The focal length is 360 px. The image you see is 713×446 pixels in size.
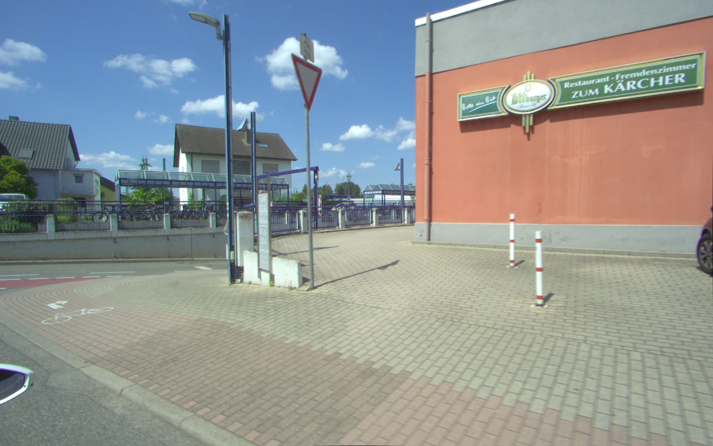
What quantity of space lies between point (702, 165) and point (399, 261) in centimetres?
555

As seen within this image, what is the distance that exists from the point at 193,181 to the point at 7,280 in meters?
13.6

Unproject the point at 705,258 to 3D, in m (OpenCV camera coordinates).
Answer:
(5.27, 0.42, 5.51)

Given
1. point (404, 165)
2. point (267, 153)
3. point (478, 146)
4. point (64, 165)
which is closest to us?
point (478, 146)

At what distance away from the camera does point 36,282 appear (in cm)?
1105

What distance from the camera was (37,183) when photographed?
30.3m

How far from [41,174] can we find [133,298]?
35.5 metres

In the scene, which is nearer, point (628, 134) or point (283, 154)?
point (628, 134)

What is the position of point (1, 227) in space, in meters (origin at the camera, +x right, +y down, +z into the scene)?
(-16.52, -0.11, 16.93)

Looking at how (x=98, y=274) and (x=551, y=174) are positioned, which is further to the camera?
(x=98, y=274)

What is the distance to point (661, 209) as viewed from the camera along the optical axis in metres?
6.70

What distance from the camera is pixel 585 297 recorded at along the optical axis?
4.86m

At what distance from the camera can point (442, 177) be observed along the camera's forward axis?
349 inches

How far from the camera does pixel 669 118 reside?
6592 mm

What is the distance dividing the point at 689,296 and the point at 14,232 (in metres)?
23.8

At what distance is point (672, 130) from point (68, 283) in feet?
48.7

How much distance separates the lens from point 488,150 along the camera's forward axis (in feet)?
27.0

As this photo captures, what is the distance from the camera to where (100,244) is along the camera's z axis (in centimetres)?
1918

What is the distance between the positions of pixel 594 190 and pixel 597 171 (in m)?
0.38

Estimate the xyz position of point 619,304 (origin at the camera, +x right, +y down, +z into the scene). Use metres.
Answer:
(3.28, 0.90, 4.56)

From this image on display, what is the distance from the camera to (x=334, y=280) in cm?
634

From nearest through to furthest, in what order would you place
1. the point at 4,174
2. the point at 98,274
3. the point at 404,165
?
1. the point at 98,274
2. the point at 404,165
3. the point at 4,174

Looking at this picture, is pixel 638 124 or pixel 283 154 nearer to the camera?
pixel 638 124
